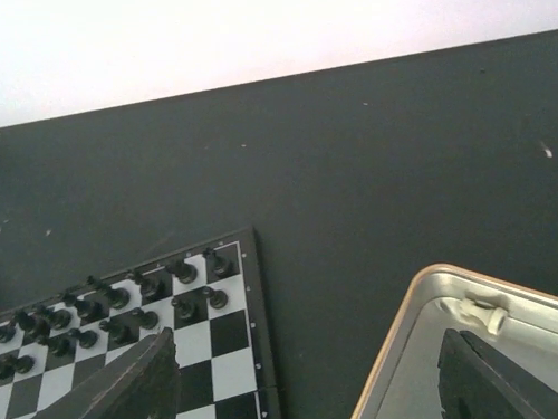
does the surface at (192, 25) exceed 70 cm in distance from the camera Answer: No.
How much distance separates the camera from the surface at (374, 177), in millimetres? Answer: It's about 390 mm away.
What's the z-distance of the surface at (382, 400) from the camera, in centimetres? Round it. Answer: It's 28 cm away.
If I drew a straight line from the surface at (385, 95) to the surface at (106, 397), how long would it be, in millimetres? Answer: It comes to 427 mm.
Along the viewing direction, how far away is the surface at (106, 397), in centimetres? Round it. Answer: 7 cm from the camera.
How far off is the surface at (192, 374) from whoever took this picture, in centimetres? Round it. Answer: Its depth is about 33 cm.
